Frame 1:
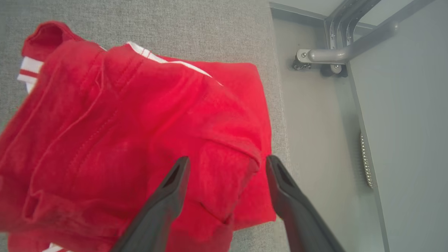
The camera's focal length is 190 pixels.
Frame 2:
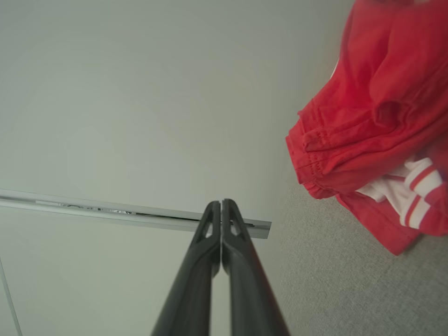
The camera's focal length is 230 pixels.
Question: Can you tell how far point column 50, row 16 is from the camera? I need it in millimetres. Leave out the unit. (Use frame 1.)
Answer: 149

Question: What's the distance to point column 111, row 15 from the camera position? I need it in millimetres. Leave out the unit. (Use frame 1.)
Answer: 161

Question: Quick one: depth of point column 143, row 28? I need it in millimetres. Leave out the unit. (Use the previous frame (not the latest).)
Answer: 166

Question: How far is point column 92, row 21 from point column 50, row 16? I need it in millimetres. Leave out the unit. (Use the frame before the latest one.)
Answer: 33

